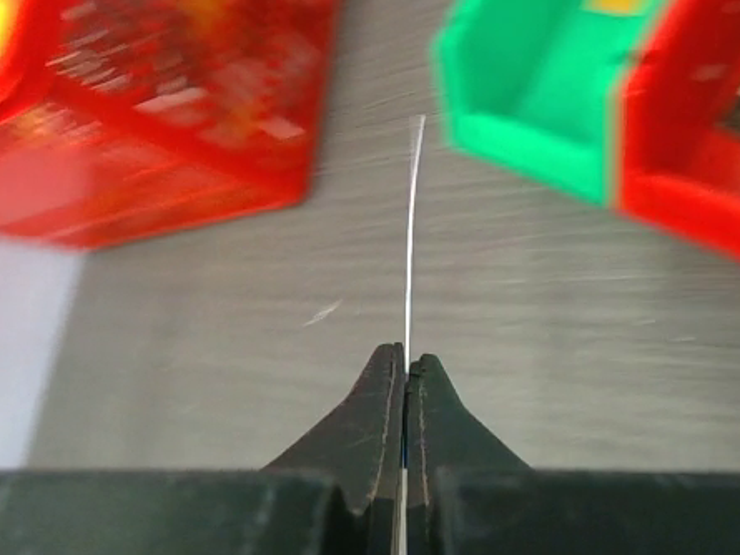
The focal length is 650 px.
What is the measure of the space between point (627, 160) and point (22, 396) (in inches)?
29.29

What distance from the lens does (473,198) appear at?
42.3cm

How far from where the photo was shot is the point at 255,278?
55.3 cm

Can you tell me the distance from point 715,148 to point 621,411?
0.141 metres

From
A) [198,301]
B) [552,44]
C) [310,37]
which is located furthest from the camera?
[198,301]

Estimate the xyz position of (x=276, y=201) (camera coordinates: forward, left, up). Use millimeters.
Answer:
(530, 74, 60)

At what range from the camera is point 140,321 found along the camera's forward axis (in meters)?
0.656

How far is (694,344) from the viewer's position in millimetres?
304

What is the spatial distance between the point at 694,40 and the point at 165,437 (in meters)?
0.497

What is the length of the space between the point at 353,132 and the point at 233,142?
0.334 feet

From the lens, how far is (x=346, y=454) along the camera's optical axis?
87mm

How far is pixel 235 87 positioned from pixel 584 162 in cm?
26.2

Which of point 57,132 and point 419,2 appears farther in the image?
point 419,2

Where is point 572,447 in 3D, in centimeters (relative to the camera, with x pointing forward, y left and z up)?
(33.0, -10.6, -8.9)

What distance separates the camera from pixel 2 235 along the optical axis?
2.291 feet

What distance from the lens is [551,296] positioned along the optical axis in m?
0.364

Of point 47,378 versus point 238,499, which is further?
point 47,378

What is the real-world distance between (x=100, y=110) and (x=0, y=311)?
485mm

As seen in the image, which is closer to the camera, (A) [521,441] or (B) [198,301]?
(A) [521,441]

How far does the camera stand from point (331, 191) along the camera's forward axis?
0.520 meters

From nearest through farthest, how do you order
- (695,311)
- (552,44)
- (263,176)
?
1. (695,311)
2. (552,44)
3. (263,176)

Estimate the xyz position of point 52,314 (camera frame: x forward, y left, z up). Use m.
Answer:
(0.810, 0.381, -0.046)

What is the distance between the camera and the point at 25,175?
49.7cm
